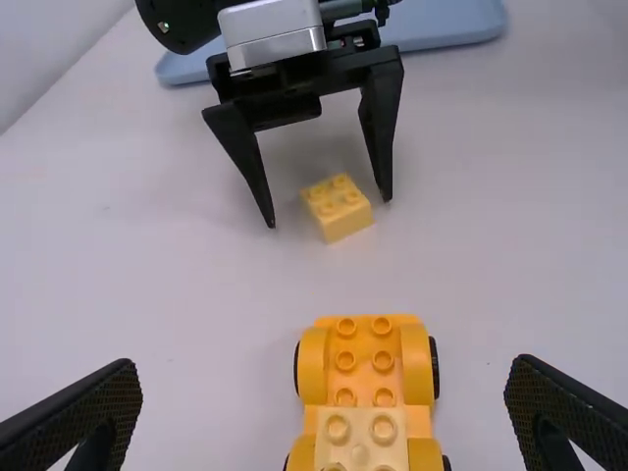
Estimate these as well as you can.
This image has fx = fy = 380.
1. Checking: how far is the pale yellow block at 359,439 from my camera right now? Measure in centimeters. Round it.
Somewhere near 13 cm.
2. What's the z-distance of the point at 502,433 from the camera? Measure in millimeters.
158 mm from the camera.
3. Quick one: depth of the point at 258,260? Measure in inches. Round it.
10 in or so.
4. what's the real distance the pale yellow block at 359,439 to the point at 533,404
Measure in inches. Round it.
About 3 in.
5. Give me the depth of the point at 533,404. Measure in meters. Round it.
It's roughly 0.08 m from the lens.
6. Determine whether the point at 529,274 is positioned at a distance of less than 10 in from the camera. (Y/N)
Y.
